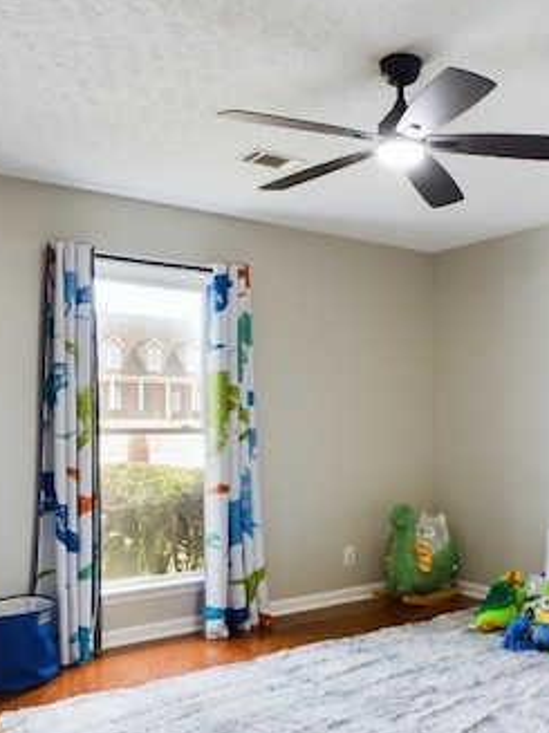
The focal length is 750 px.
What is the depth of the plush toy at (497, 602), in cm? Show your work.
Edge pixels: (519, 571), (483, 632)
Physical size ≈ 42.2 cm
Apparent size = sqrt((519 - 483)^2 + (632 - 571)^2) = 71 px
Depth = focal length * physical size / apparent size = 750 * 42.2 / 71 = 445.8 cm
